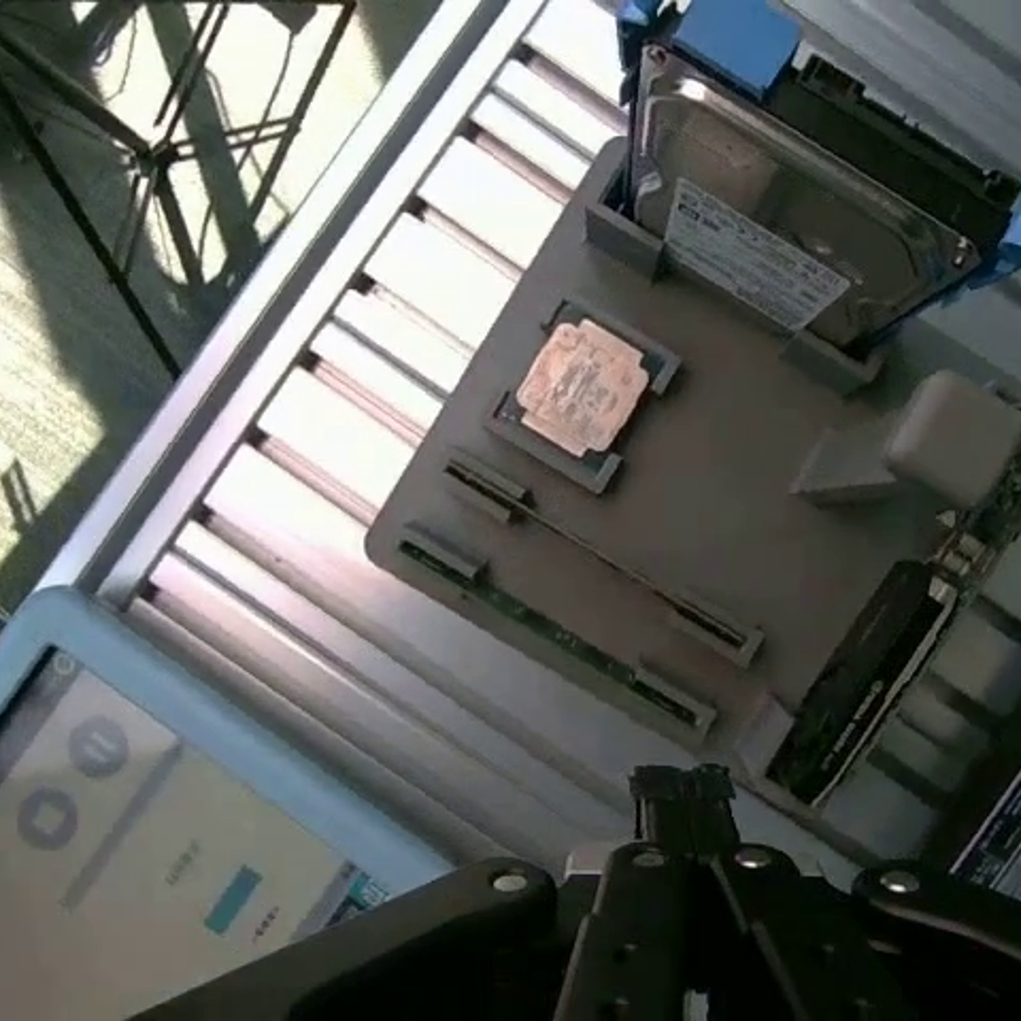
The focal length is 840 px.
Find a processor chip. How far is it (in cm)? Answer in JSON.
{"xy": [583, 383], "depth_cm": 33.5}
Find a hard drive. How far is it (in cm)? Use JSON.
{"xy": [802, 201], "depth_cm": 22.4}
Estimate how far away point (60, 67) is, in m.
1.12
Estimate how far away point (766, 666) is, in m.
0.35
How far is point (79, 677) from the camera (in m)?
0.32
